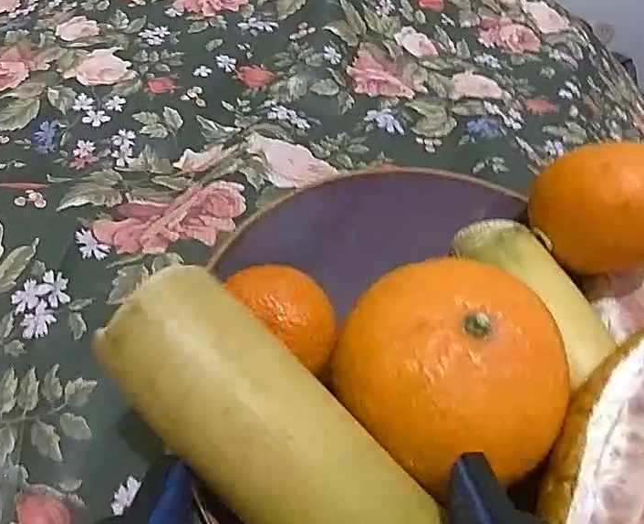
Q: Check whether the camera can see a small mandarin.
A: yes
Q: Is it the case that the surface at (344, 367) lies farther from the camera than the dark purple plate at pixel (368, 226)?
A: no
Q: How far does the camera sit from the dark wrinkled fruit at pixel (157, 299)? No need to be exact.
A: I can't tell, because I don't see any dark wrinkled fruit.
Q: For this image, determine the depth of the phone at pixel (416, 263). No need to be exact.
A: No phone in view, so I can't say.
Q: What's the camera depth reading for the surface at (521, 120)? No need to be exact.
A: 14 in
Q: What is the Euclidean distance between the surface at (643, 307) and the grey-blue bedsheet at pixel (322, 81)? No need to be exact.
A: I can't tell, because I don't see any grey-blue bedsheet.
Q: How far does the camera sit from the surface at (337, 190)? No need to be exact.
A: 8 in
